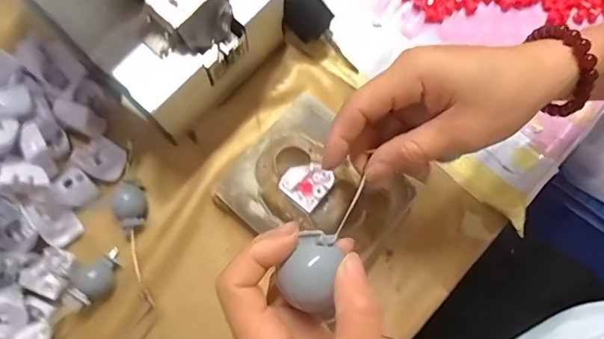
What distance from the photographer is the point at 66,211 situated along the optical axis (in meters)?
0.33

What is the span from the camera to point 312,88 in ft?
1.17

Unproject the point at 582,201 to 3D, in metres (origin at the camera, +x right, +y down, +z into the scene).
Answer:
(0.468, 0.053, 0.743)

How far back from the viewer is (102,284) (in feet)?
1.02

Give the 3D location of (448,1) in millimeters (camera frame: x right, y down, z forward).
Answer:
(125, -143, 379)

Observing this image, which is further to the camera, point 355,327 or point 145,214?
point 145,214

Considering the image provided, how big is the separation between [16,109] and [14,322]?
14.5 centimetres

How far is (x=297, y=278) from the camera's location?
0.700 feet

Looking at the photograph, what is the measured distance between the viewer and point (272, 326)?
19.7 centimetres

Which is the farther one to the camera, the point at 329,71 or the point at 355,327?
the point at 329,71

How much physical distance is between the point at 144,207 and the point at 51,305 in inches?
3.49

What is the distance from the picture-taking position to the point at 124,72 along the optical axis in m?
0.28

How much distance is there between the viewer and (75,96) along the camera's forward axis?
0.33m

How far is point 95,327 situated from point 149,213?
0.09 meters

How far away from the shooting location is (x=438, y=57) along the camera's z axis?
0.22m

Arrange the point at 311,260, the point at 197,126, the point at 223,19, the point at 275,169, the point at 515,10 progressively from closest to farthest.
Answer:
the point at 311,260, the point at 223,19, the point at 275,169, the point at 197,126, the point at 515,10

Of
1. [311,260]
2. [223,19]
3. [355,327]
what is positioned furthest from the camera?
[223,19]

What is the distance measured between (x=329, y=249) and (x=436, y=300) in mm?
154

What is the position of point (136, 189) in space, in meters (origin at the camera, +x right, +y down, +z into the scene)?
(-0.122, 0.015, 0.329)

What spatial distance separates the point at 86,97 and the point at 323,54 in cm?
18.8

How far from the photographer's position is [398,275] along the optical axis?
1.086 ft

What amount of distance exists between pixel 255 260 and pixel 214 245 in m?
0.14

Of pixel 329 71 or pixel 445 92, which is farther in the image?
pixel 329 71
